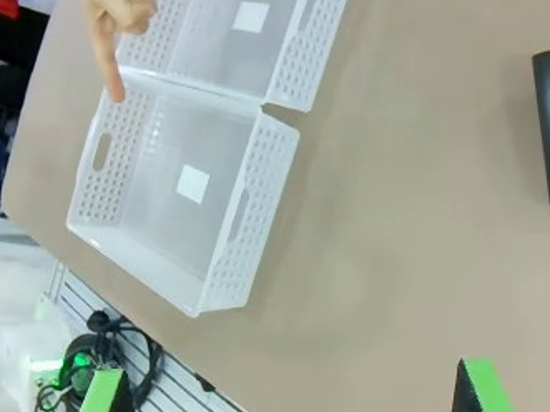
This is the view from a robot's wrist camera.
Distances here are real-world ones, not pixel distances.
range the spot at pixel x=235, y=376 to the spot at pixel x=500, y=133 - 36.8 cm
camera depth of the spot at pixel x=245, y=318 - 62.8 cm
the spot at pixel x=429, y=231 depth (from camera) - 50.2 cm
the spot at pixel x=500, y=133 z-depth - 47.0 cm
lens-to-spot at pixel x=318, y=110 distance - 60.3 cm
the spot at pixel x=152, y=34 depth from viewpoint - 75.1 cm
